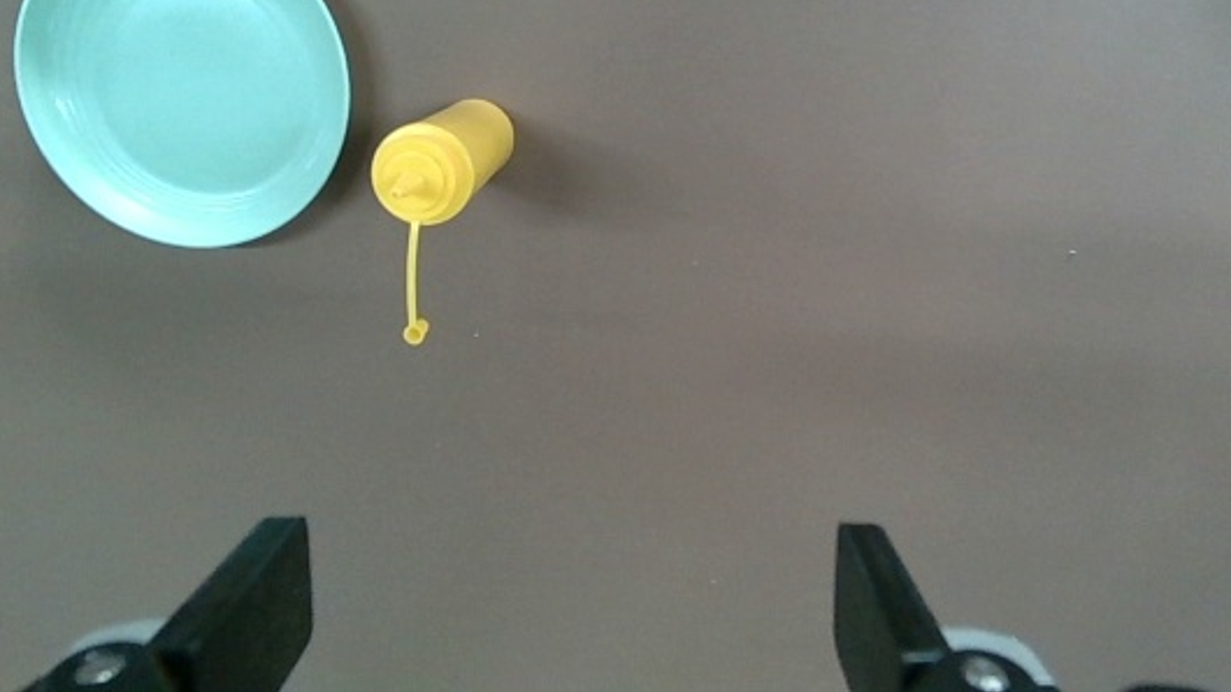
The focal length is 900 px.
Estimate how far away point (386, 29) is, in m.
0.539
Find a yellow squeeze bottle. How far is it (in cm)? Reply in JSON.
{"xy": [440, 159], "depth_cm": 40.5}
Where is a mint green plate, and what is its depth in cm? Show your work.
Position in the image: (182, 77)
Opposite edges: (17, 75), (347, 75)
Apparent size = 347 − 17 = 330 px
Physical size ≈ 19.5 cm
Distance from the camera = focal length × physical size / apparent size = 900 × 19.5 / 330 = 53.2 cm
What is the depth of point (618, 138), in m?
0.549
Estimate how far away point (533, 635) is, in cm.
63.4
